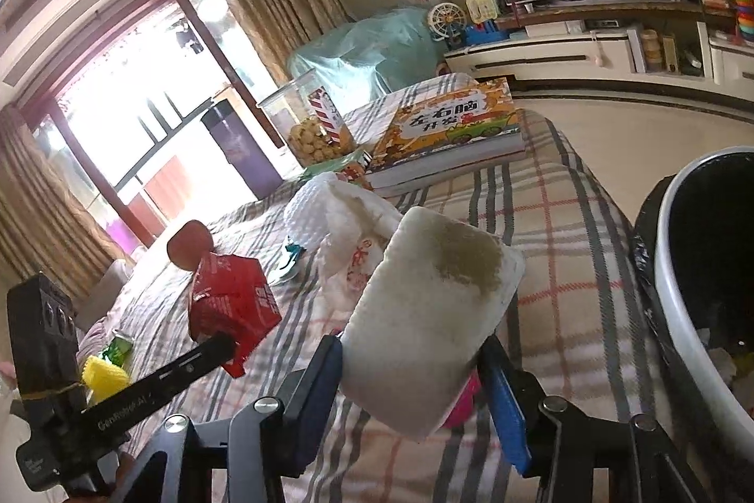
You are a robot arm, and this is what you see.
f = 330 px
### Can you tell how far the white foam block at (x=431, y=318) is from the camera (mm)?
106 mm.

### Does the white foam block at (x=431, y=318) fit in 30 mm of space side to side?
No.

